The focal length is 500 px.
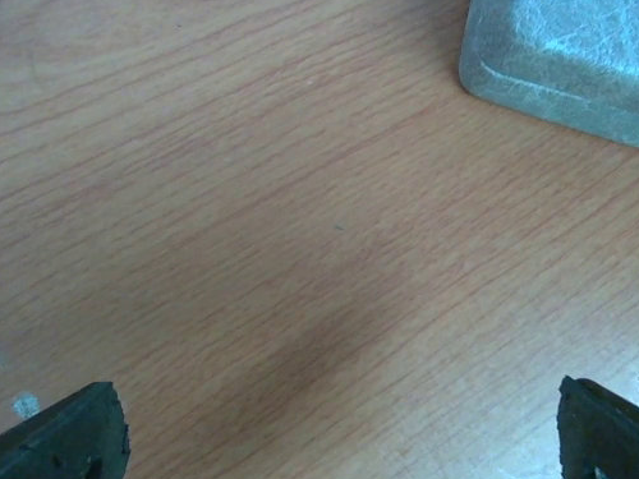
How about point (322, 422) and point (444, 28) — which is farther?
point (444, 28)

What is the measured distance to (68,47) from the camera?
133 mm

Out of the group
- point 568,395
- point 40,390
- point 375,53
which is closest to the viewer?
point 568,395

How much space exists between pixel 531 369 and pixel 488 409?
0.055 feet

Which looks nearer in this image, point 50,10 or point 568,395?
point 568,395

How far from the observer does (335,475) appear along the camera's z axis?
12.8cm

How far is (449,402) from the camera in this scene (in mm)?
135

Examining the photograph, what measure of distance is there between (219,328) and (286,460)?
3.7 cm

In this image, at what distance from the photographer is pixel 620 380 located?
14.3cm

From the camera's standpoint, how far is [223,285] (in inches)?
5.14

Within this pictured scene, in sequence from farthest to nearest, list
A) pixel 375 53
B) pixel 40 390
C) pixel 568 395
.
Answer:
pixel 375 53, pixel 40 390, pixel 568 395

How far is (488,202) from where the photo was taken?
14.5cm

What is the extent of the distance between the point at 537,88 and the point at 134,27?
4.40 inches

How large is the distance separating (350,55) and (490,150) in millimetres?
50

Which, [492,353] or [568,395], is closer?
[568,395]

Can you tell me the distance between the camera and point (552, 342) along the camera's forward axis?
142 millimetres

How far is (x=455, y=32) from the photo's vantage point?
150 mm

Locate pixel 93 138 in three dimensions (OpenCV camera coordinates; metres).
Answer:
(-0.059, -0.026, 0.130)

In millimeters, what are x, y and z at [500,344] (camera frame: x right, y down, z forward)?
(51, 29, 139)

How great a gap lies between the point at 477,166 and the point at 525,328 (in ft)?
0.160

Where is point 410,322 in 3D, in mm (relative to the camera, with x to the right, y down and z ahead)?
(25, 23, 136)

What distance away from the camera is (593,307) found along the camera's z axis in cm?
14.5

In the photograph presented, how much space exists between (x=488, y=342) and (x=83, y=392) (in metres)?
0.102
